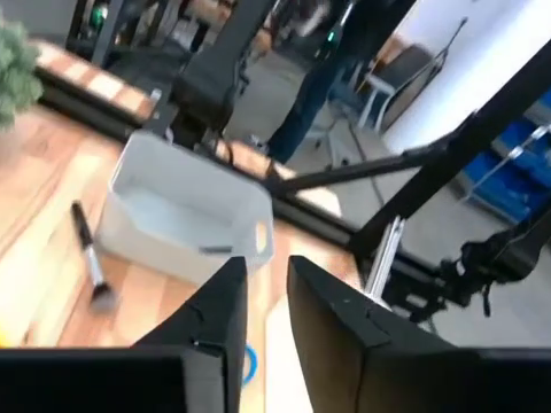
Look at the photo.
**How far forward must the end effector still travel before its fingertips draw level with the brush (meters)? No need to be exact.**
0.22 metres.

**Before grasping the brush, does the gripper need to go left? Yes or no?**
Yes.

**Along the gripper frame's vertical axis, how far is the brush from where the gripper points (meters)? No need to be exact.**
Down by 0.15 metres.

